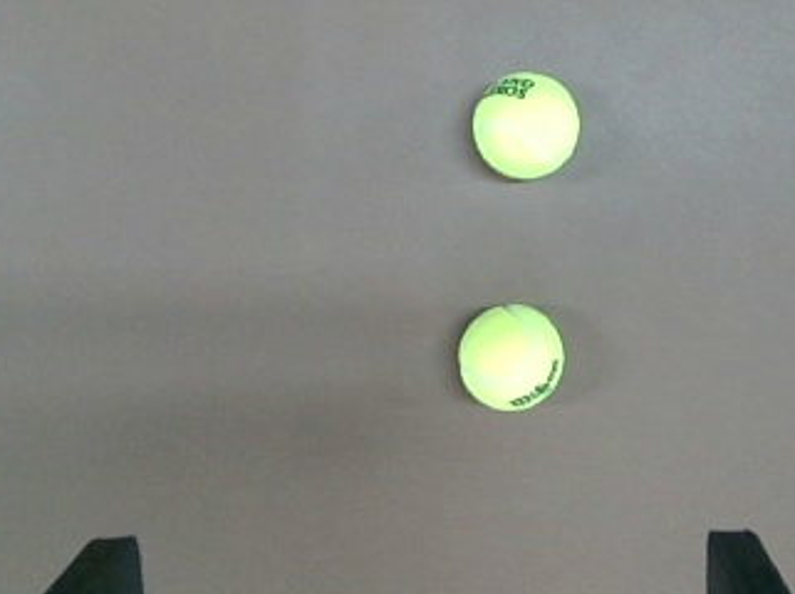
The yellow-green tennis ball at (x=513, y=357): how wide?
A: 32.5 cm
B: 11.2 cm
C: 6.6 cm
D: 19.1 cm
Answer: C
